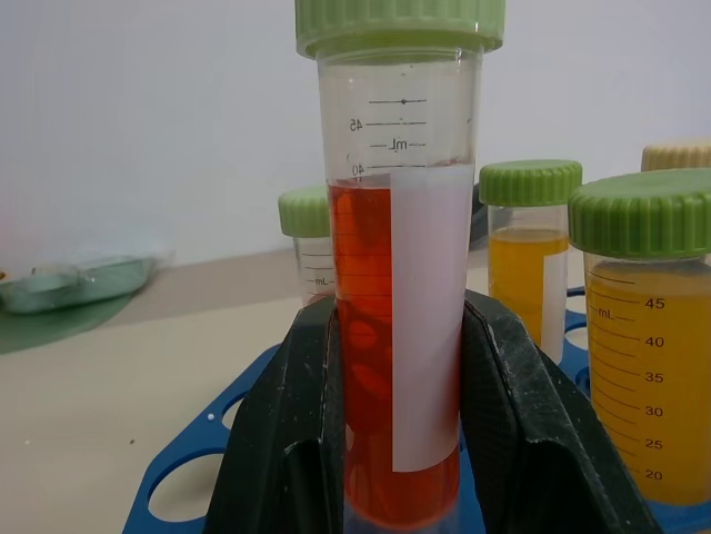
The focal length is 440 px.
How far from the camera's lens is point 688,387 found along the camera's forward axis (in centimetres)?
10.3

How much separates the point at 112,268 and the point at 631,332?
493 millimetres

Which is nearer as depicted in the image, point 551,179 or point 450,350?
point 450,350

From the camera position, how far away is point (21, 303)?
17.09 inches

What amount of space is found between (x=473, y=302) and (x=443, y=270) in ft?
0.039

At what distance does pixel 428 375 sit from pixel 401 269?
20mm

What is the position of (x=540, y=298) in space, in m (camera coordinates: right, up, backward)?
(0.071, -0.012, -0.170)

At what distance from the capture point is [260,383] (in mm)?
66

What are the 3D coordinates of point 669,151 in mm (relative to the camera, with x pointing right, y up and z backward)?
(121, 45, -168)

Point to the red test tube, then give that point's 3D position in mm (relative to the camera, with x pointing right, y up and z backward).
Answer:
(373, 333), at (3, -12, -78)

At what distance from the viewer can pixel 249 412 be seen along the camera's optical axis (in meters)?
0.063

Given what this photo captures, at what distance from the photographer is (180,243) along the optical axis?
0.565 m

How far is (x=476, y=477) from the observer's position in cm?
7.4

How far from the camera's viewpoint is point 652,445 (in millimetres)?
110

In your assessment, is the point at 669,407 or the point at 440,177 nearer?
the point at 440,177

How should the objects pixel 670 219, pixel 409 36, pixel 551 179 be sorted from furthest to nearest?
1. pixel 551 179
2. pixel 670 219
3. pixel 409 36

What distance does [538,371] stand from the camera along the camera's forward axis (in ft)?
0.210
